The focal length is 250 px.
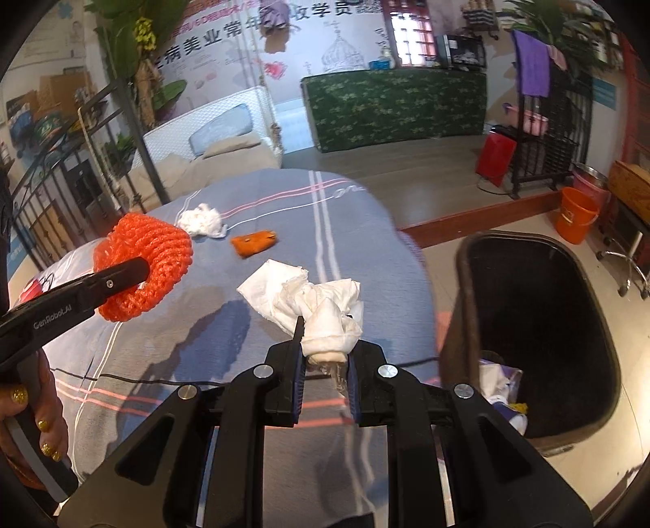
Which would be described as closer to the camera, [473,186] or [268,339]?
[268,339]

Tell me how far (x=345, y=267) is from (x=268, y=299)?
11.2 centimetres

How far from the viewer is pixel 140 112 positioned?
1.419 m

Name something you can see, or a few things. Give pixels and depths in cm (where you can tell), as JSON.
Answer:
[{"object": "small orange scrap", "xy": [254, 243], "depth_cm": 31.1}, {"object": "orange foam net sleeve", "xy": [166, 252]}, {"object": "black trash bin", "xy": [463, 308], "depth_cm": 22.9}, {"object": "crumpled white tissue", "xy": [201, 221], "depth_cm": 37.0}, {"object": "sheet", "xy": [345, 227], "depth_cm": 30.2}]

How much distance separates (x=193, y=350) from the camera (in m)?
0.198

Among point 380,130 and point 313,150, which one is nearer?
point 380,130

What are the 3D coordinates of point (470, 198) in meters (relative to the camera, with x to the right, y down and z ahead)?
(0.789, -0.365, 1.189)

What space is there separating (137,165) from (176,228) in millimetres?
1899

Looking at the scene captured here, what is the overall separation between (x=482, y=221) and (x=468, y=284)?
114.9 cm

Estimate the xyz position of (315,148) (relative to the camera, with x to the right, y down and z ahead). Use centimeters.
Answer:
(-11.2, -115.1, 230.1)

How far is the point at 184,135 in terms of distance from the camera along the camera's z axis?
148.2cm

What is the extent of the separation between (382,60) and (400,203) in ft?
5.363

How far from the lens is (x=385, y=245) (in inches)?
9.94

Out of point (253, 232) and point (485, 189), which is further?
point (485, 189)

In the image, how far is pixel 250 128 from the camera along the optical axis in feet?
5.140

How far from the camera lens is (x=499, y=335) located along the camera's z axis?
40.1 centimetres

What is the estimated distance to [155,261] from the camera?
149 mm

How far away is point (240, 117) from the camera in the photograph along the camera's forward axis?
4.940 feet
